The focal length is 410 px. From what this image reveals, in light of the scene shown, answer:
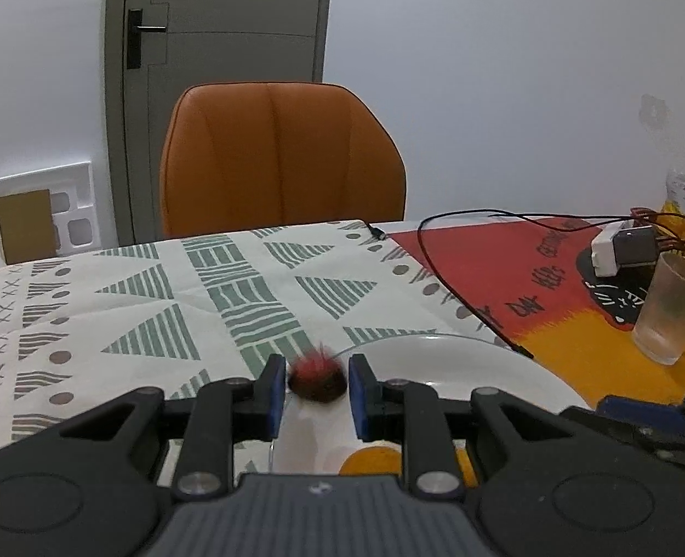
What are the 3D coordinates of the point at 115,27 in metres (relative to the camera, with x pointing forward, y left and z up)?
(1.098, 0.811, 0.908)

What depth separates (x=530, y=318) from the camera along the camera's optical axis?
0.393 m

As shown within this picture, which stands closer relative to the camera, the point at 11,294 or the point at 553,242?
the point at 11,294

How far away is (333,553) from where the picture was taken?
4.6cm

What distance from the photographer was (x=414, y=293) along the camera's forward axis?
0.391m

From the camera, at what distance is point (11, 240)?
1196mm

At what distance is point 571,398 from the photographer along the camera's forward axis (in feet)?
0.779

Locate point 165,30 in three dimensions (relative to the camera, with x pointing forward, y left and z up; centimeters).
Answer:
(119.9, 64.5, 91.5)

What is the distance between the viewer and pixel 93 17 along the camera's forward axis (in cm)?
103.5

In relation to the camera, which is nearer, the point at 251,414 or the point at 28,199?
the point at 251,414

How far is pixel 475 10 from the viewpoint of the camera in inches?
32.72

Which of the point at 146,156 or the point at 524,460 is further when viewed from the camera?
the point at 146,156

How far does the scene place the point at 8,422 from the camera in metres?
0.189

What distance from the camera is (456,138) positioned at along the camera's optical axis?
3.377 feet

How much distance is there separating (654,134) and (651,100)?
6.3 cm

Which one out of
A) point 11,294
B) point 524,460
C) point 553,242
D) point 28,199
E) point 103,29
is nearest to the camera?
point 524,460

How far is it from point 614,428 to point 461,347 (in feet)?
0.517

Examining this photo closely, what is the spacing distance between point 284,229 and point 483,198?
2.232 feet

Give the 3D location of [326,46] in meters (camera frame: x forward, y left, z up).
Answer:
(1.508, 0.057, 0.968)

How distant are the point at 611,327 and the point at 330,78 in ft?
4.864

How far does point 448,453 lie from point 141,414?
6.5 centimetres

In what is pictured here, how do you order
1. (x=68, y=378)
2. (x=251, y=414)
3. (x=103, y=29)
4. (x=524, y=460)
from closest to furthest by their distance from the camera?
(x=524, y=460) → (x=251, y=414) → (x=68, y=378) → (x=103, y=29)

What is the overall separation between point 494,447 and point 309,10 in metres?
1.754
